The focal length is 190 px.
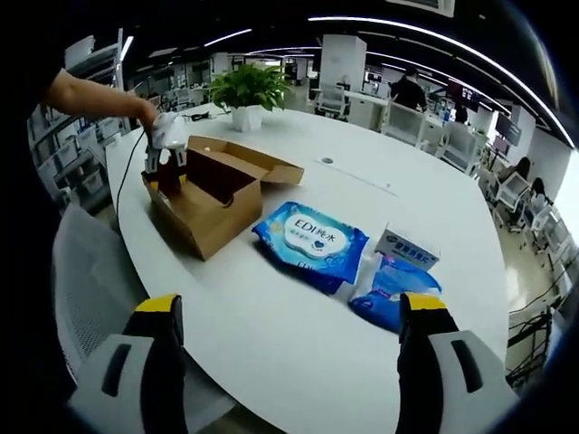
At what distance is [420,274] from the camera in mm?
232

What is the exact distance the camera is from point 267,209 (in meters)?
0.416

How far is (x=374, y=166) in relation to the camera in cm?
60.3

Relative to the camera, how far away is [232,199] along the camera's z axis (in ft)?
0.995

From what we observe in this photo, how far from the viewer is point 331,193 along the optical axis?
1.542 feet

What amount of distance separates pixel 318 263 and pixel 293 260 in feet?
0.127

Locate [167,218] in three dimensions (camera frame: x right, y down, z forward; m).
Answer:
(-0.266, 0.008, 0.353)

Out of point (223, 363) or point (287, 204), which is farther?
point (287, 204)

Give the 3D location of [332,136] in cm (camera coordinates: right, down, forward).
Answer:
(19.4, -36.4, 81.5)

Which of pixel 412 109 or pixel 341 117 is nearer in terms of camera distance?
pixel 412 109

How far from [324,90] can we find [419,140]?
2100 millimetres

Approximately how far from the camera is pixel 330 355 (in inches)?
7.94

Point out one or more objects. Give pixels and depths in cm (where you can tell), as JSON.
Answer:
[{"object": "potted plant", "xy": [246, 95], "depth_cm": 66.6}, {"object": "grey mesh chair", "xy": [90, 272]}, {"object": "white table", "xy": [408, 181], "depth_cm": 55.4}, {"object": "box", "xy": [213, 194], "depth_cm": 44.8}, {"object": "small white-and-blue carton", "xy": [408, 244], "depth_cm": 27.8}]

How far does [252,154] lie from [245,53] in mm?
6478

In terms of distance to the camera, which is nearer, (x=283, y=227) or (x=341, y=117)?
(x=283, y=227)

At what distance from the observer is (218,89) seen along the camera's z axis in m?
0.657

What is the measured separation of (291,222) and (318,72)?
19.446ft

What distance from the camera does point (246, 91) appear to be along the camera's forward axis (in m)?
0.637
